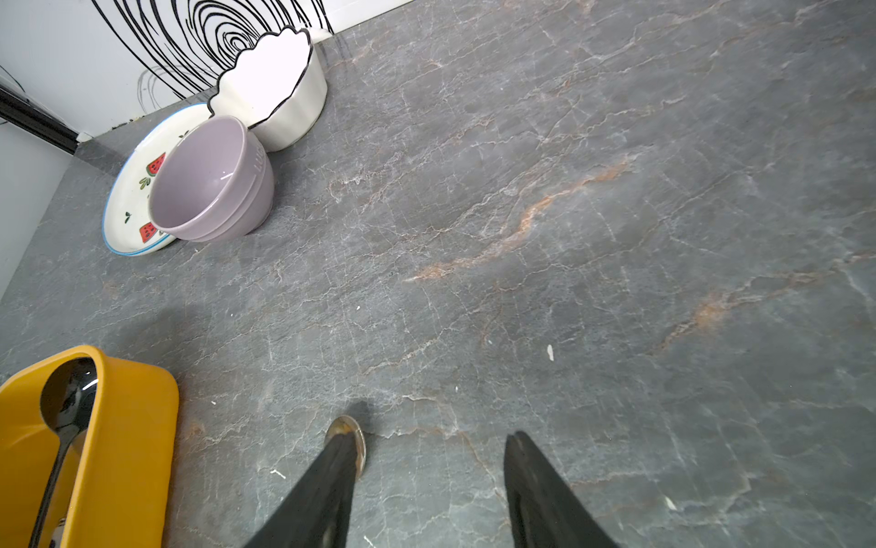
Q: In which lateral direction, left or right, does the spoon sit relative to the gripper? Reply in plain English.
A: To line up with the spoon, the gripper must shift left.
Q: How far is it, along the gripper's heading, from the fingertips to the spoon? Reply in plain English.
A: Along where the gripper points, the separation between its tips and the spoon is 0.132 m.
